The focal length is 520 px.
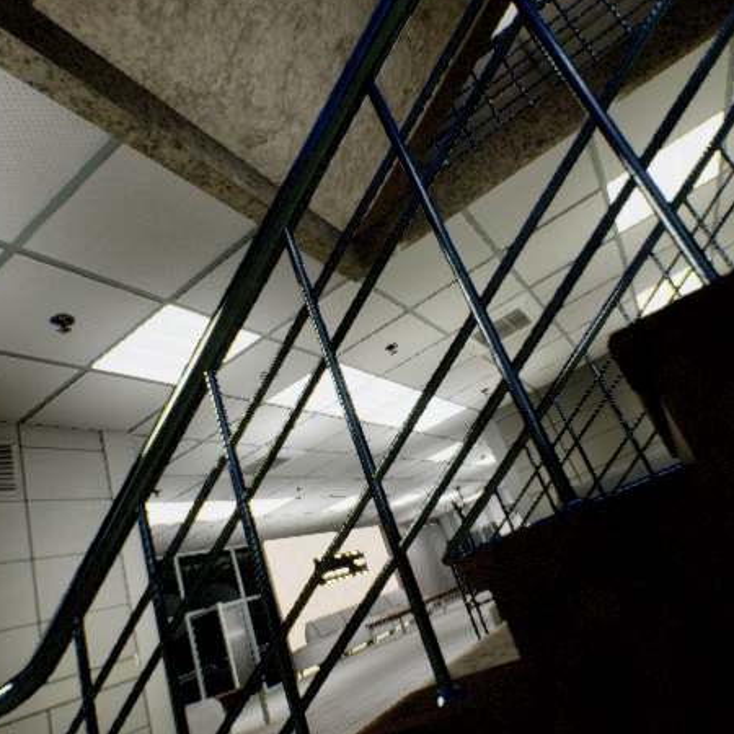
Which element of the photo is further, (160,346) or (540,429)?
(160,346)

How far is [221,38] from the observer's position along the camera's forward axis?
276 cm

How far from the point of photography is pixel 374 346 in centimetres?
560

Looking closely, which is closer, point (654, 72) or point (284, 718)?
point (654, 72)

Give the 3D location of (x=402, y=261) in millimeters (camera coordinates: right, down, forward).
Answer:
(309, -859, 4389)

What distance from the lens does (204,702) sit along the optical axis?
15.8 ft

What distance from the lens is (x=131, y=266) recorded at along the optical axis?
3473 millimetres

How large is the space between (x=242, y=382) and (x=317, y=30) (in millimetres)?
3213

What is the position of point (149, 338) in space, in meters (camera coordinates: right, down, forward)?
(-1.68, -0.20, 4.20)

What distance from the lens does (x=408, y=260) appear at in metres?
4.40

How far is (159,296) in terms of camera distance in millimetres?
3804

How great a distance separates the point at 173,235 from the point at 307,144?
2.54 metres

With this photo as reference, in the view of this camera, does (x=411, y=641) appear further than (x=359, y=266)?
Yes

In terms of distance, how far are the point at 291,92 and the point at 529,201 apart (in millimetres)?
2063

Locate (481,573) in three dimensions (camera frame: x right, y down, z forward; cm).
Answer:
(15, 27, 66)

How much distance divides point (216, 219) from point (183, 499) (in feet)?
19.3

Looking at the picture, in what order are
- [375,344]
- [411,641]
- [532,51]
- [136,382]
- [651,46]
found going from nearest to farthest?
[651,46], [532,51], [136,382], [375,344], [411,641]

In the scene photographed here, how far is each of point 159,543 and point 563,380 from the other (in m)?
9.15

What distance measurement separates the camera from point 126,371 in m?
4.50

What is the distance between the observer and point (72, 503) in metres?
4.69

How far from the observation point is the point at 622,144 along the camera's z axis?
2.50 feet

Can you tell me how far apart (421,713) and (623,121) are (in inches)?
164

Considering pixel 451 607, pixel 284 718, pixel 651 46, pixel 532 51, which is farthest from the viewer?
pixel 451 607
